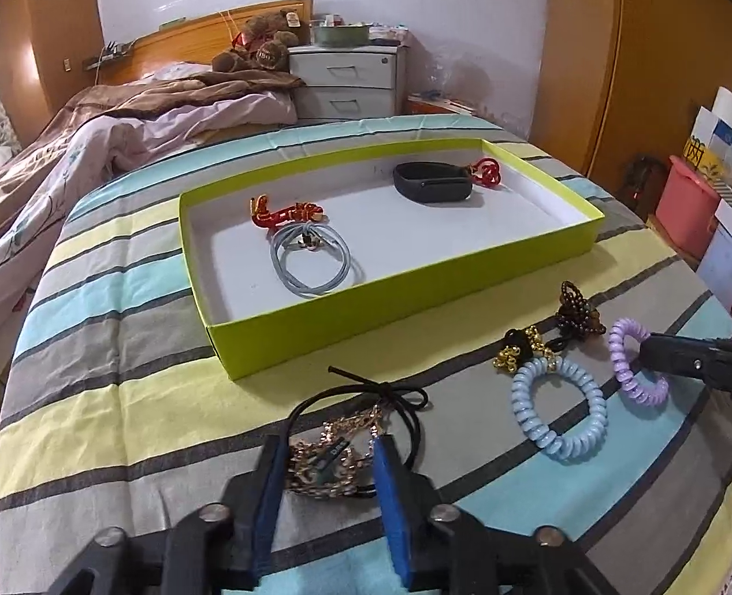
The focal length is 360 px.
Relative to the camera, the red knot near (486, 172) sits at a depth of 301 mm.
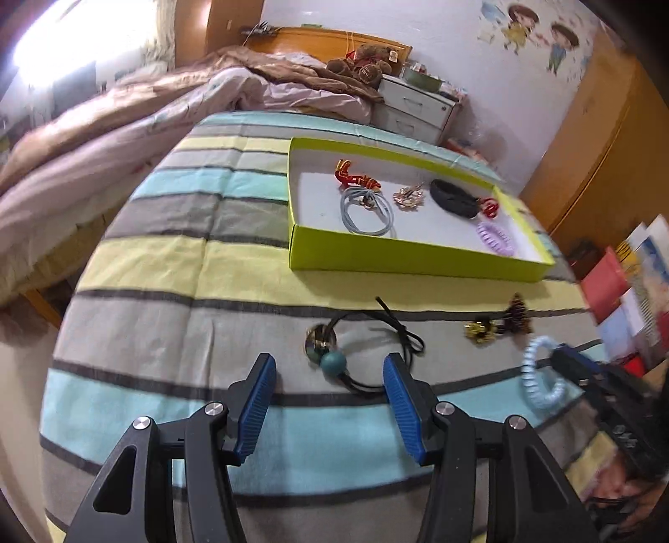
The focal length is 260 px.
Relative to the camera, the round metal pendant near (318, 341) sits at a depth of 127 mm.
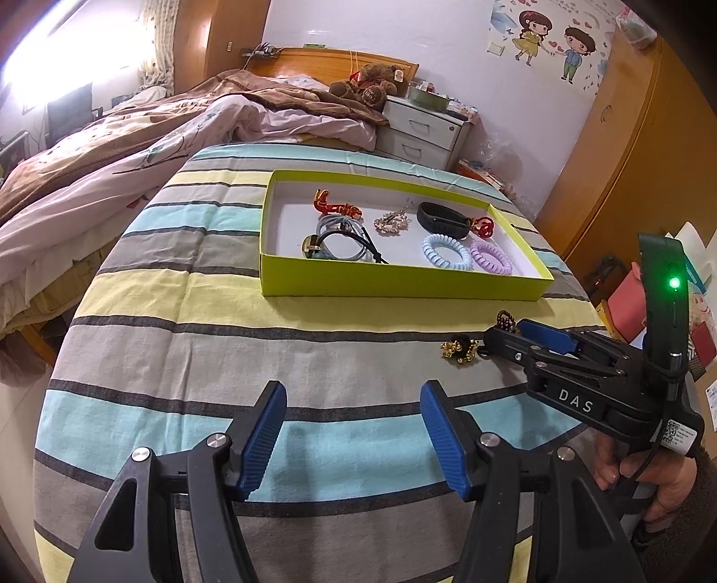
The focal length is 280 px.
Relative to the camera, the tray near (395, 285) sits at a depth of 194 mm.
